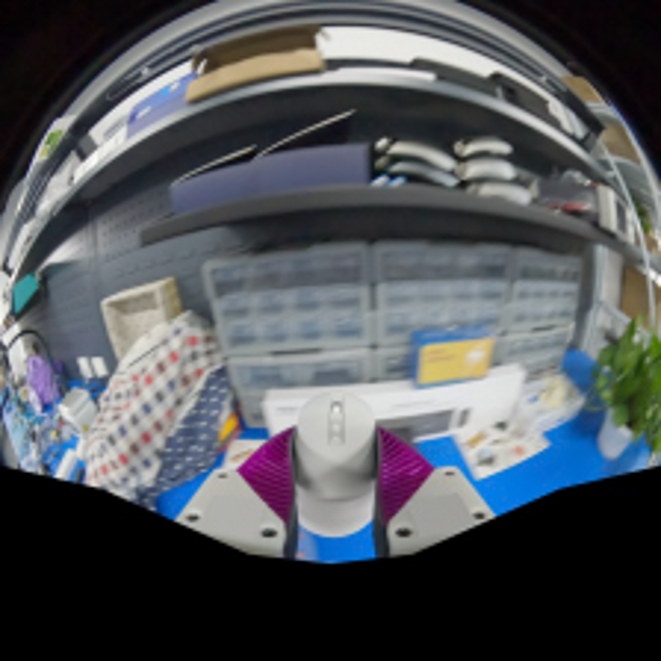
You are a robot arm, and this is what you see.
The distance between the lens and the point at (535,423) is 381 mm.
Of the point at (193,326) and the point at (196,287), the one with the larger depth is the point at (196,287).
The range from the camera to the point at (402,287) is 420 mm.
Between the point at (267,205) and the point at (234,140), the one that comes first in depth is the point at (267,205).
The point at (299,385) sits 496 mm from the camera.
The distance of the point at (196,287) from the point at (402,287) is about 490 mm.
